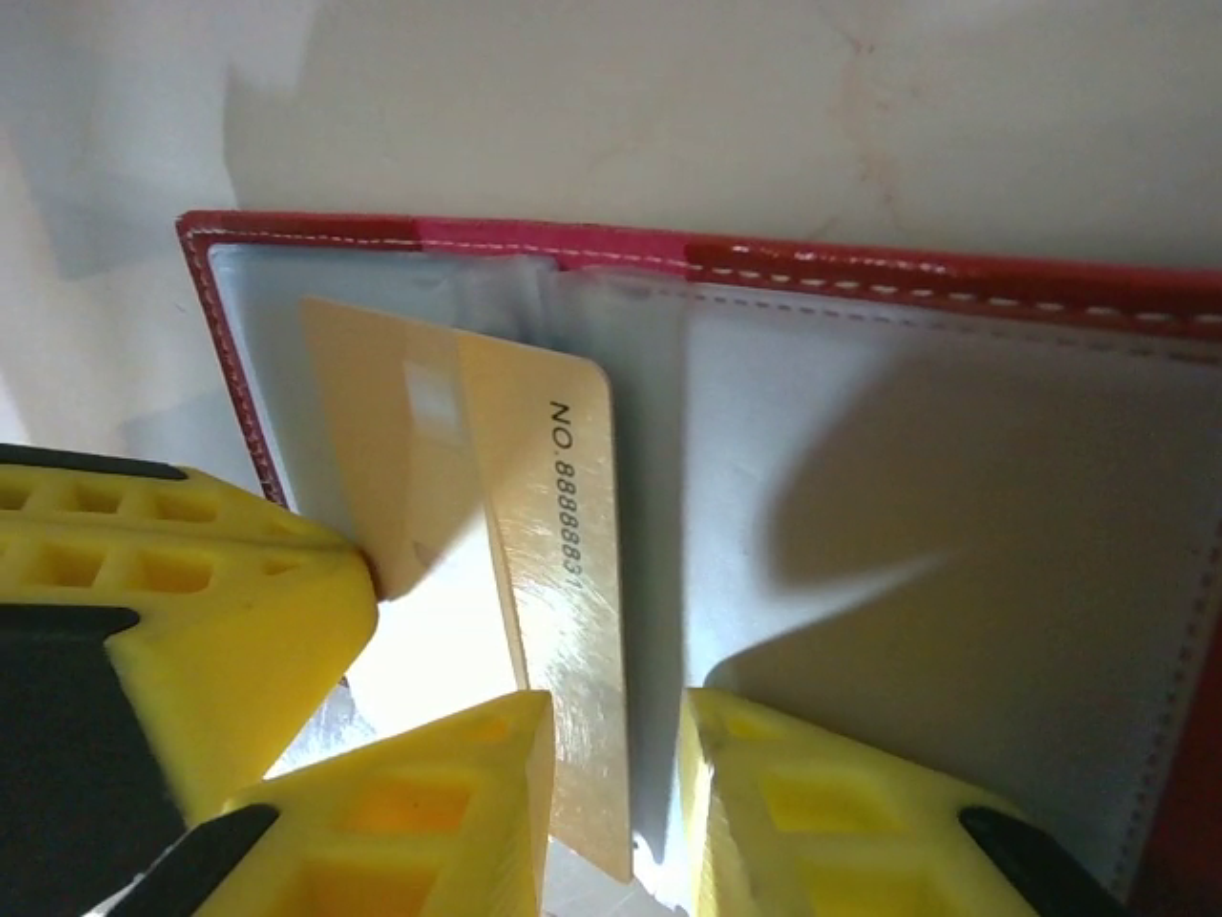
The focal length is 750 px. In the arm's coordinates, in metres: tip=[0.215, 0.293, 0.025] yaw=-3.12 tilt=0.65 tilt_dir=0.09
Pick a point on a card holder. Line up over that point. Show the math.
Card holder: at (860, 268)
Where the gripper would land: (628, 715)
Error right in the picture ≈ 0.017 m
Error up in the picture ≈ 0.059 m
Picture right, in the arm's axes = (cos(yaw), sin(yaw)) = (cos(-3.12), sin(-3.12)) = (-1.000, -0.022)
Picture up, in the arm's axes = (-sin(yaw), cos(yaw)) = (0.022, -1.000)
Move = error right * picture right + error up * picture up = 0.017 * (-1.000, -0.022) + 0.059 * (0.022, -1.000) = (-0.016, -0.059) m
Goal = tip + move = (0.215, 0.293) + (-0.016, -0.059) = (0.199, 0.234) m
Distance to move = sqrt((-0.016)^2 + (-0.059)^2) = 0.061 m
Lined up already (within 0.02 m)? 0.061 >= 0.02, so no
